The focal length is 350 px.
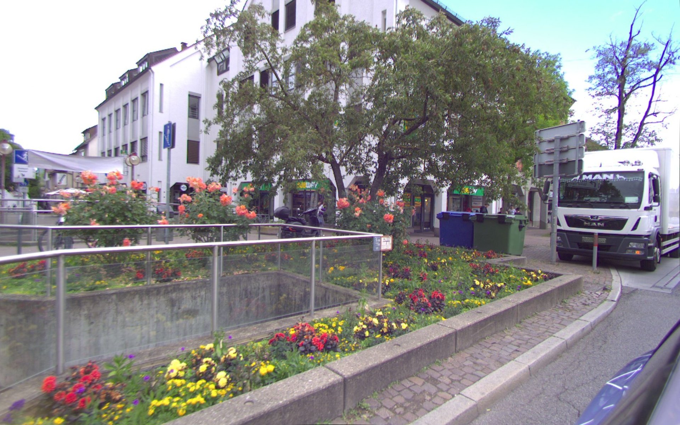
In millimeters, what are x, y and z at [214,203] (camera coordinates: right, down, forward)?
(-2327, -95, 6731)

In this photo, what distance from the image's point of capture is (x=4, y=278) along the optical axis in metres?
5.48

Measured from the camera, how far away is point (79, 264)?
639 cm

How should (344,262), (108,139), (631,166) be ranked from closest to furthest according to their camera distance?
1. (344,262)
2. (631,166)
3. (108,139)

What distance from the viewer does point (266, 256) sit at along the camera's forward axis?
7454mm

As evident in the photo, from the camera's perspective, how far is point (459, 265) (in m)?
7.31

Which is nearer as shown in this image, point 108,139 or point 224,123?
point 224,123

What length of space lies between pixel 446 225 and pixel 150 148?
22.0 meters

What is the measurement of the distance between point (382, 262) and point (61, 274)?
561cm

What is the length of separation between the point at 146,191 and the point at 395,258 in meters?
5.04

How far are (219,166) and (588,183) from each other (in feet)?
36.1

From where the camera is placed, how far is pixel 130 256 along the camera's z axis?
6.70m

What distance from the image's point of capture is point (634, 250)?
9.13 m

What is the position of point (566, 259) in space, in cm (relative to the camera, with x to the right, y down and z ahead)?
(702, 150, 1068)

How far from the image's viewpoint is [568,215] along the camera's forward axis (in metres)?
10.2

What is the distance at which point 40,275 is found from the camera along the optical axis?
570 cm

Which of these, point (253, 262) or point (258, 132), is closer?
point (253, 262)

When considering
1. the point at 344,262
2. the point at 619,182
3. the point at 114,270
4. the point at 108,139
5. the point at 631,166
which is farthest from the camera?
the point at 108,139

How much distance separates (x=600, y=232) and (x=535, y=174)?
2.43 meters

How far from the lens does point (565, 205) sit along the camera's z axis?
33.7 feet

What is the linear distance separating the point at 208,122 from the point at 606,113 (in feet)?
96.0

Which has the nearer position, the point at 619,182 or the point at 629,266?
the point at 629,266

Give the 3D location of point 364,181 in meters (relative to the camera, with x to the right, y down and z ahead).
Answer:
(0.79, -0.70, 9.39)
